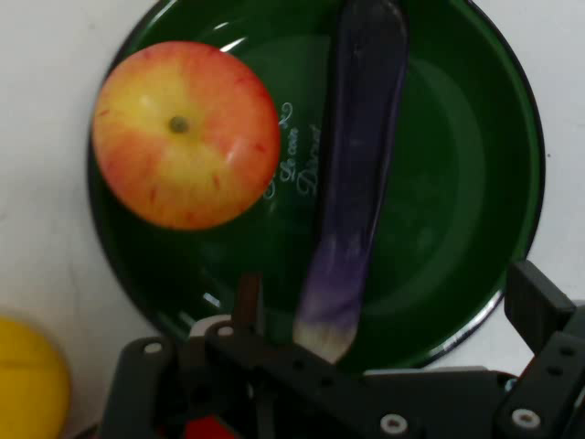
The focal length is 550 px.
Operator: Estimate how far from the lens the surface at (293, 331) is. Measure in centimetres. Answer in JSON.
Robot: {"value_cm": 26.1}
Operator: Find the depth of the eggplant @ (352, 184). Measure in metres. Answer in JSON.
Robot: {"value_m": 0.266}
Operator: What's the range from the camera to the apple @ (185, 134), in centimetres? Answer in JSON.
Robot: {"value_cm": 24.0}
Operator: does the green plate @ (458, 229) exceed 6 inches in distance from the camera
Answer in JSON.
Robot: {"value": true}
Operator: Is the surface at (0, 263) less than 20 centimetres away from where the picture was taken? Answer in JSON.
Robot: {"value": false}
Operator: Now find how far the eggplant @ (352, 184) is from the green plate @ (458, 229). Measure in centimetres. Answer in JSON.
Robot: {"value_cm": 7.0}
